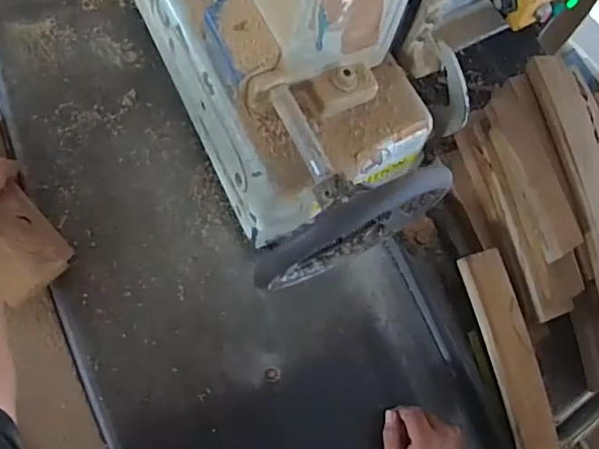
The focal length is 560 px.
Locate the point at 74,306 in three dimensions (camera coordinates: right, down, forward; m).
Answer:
(-0.264, 0.109, 0.639)

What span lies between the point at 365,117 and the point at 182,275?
287 millimetres

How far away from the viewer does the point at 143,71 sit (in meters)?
0.739

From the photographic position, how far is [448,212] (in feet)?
2.360

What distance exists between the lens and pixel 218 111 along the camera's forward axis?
58.0 centimetres

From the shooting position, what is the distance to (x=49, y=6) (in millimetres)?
753

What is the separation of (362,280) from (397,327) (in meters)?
0.076

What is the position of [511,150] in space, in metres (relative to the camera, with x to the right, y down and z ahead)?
(0.266, -0.077, 0.661)

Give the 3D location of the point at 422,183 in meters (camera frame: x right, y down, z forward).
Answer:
(0.102, -0.030, 0.454)

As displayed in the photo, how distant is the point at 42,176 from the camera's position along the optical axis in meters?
0.675

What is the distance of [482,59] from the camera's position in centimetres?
83.2

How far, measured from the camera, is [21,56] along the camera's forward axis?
0.718 metres

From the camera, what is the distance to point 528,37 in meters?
0.872

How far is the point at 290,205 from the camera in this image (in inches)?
22.66
